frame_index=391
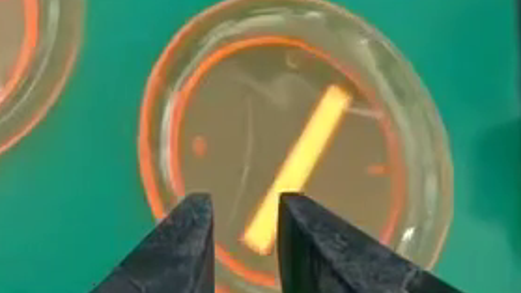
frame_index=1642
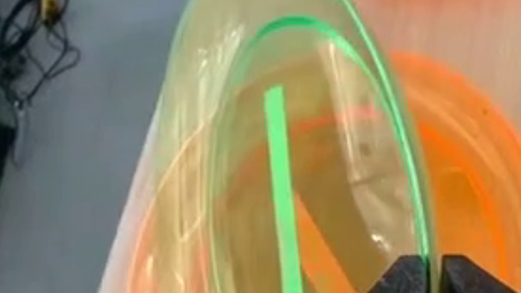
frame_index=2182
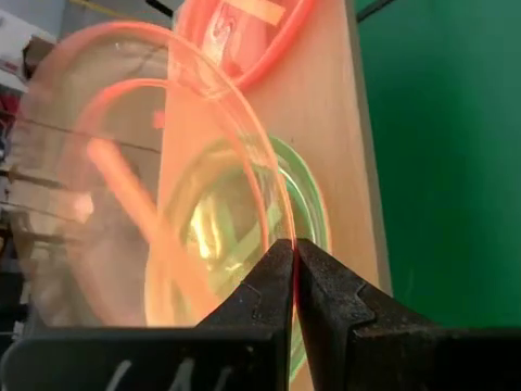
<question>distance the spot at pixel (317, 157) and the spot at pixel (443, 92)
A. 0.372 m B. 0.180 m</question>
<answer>B</answer>
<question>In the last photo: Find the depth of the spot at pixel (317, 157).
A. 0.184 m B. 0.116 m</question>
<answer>A</answer>
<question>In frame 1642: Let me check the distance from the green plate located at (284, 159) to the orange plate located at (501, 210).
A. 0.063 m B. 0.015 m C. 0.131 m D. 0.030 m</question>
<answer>A</answer>
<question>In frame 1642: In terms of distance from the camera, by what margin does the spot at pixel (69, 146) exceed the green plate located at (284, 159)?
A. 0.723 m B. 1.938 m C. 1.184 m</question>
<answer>B</answer>
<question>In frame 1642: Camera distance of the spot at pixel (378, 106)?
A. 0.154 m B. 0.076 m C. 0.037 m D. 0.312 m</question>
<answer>A</answer>
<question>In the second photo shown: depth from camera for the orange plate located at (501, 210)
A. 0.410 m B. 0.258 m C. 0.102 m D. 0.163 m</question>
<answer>D</answer>
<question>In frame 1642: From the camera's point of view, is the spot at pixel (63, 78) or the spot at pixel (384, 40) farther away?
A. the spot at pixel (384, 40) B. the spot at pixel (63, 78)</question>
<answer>B</answer>
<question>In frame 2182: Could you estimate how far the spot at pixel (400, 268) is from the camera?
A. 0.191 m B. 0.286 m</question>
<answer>B</answer>
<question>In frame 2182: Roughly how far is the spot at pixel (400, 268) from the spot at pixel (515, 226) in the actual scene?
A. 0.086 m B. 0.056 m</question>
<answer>A</answer>
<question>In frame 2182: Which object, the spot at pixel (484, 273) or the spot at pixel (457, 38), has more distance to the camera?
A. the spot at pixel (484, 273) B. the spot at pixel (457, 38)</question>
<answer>B</answer>
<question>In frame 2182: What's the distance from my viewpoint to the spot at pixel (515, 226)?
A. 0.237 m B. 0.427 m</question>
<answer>A</answer>
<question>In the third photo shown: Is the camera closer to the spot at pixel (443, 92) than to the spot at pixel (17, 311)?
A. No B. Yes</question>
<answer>B</answer>
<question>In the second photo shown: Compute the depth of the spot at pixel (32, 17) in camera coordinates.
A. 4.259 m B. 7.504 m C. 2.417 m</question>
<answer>C</answer>
